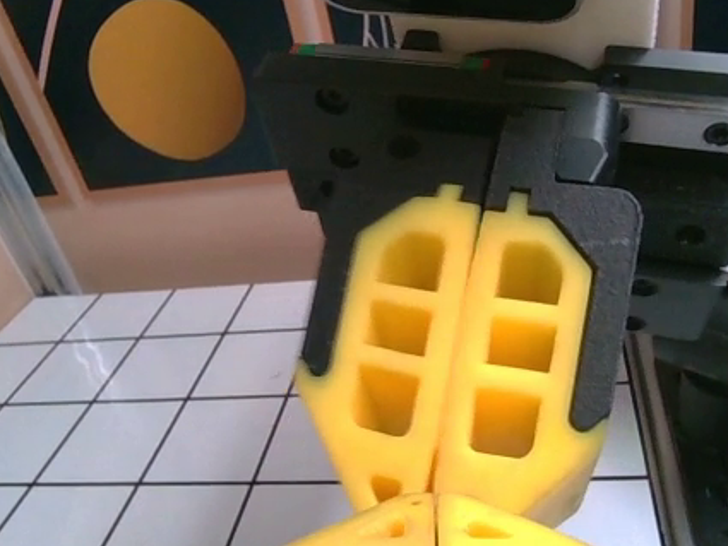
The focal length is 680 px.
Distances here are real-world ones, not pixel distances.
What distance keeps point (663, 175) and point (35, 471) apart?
2.014 feet

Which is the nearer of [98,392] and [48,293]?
[98,392]

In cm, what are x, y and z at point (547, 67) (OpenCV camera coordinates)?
(3.6, -4.1, 13.2)

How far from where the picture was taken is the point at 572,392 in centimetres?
10.2

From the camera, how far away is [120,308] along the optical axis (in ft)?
2.678

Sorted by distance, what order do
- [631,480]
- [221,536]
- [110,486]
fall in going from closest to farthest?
[631,480]
[221,536]
[110,486]

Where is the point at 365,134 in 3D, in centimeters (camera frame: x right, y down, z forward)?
(0.1, -2.7, 13.4)

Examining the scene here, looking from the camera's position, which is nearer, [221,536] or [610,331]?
[610,331]

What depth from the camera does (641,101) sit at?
12.4cm

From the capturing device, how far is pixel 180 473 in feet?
1.851

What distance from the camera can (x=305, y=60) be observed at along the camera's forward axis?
0.435 feet

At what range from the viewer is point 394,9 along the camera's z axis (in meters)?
0.115

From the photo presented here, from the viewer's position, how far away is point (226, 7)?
0.708 meters

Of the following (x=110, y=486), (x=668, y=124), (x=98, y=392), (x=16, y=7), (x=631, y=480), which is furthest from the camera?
(x=16, y=7)

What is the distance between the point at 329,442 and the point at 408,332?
0.023 metres

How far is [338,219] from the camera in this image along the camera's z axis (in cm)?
12.0

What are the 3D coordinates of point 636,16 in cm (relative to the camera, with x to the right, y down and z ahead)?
(4.8, -4.6, 11.7)

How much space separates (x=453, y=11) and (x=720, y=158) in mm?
61

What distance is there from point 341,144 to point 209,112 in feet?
2.220

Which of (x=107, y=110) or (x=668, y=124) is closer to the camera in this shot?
(x=668, y=124)

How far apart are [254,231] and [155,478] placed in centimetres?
35.4

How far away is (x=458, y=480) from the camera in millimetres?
102

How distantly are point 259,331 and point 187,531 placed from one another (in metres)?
0.246
